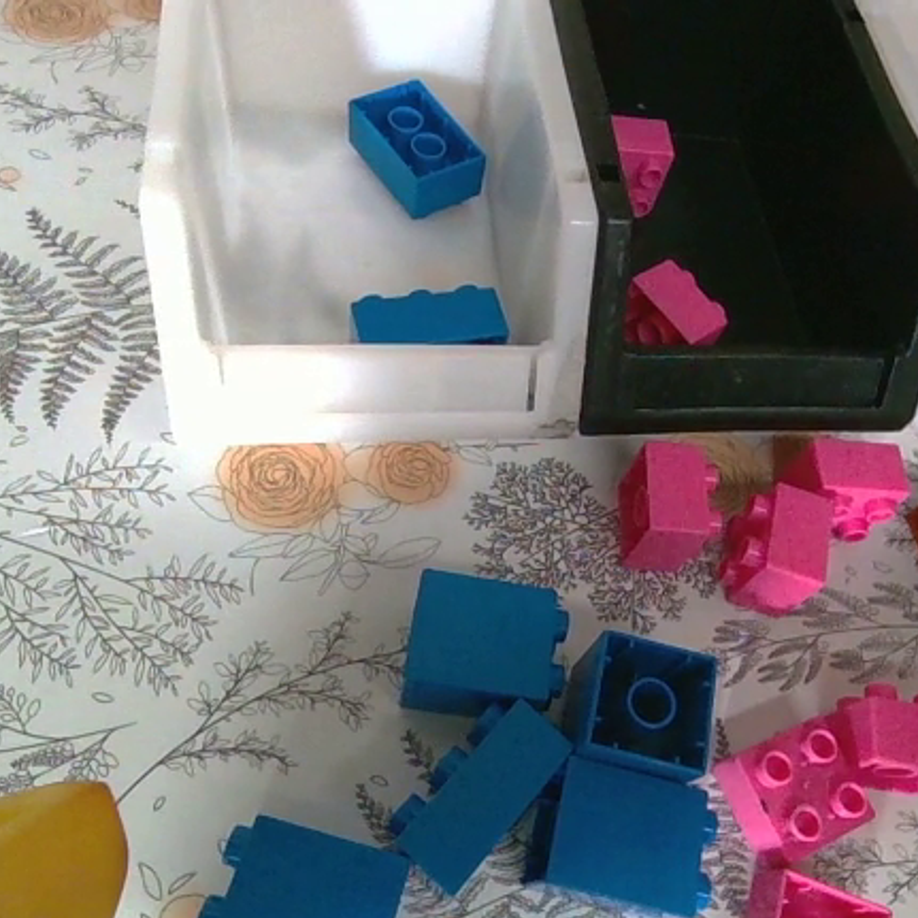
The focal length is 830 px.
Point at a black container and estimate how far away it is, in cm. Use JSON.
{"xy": [806, 214], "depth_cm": 32.7}
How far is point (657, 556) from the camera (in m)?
0.265
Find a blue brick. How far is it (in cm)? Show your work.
Position in the image: (410, 139)
Edges: (369, 94), (461, 200)
Apparent size = √((461 − 369)² + (200 − 94)²) = 140 px
Physical size ≈ 5.3 cm
Distance from the camera = focal length × physical size ÷ apparent size = 830 × 5.3 ÷ 140 = 31.4 cm
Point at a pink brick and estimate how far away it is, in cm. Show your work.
Position in the image: (669, 522)
Edges: (665, 443), (673, 570)
Apparent size = √((673 − 665)² + (570 − 443)²) = 127 px
Physical size ≈ 4.1 cm
Distance from the camera = focal length × physical size ÷ apparent size = 830 × 4.1 ÷ 127 = 26.8 cm
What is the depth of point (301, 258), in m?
0.305
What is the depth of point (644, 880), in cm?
20.3
